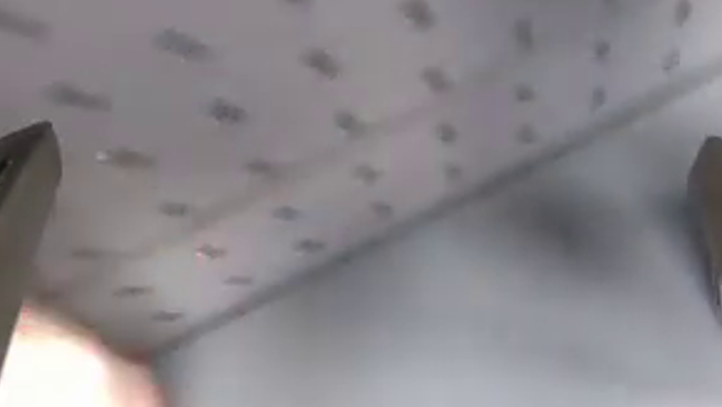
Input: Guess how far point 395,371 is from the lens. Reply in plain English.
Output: The range from the camera to point 395,371 is 246 millimeters.
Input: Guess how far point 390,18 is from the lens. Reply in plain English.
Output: The range from the camera to point 390,18 is 187 millimeters.
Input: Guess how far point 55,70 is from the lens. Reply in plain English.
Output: The range from the camera to point 55,70 is 158 millimeters.
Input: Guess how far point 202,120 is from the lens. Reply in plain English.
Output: The range from the camera to point 202,120 is 187 millimeters.
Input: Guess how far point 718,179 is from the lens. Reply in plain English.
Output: The range from the camera to point 718,179 is 119 millimeters.
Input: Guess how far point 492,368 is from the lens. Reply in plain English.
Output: The range from the camera to point 492,368 is 242 millimeters.
